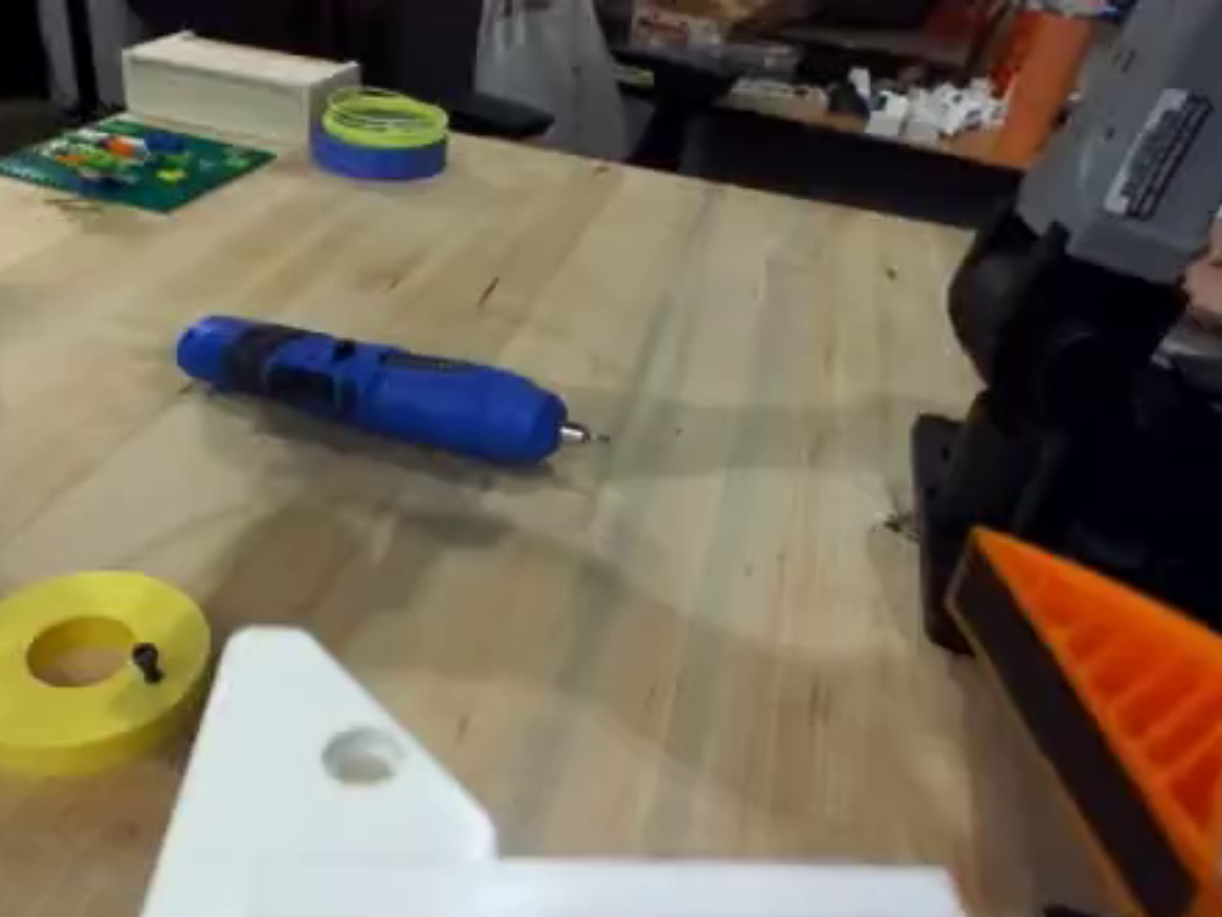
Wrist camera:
grip width for the blue screwdriver:
4 centimetres.
the bare white holder camera depth:
12 centimetres.
nearer item, the blue screwdriver vs the small dark screw:
The small dark screw.
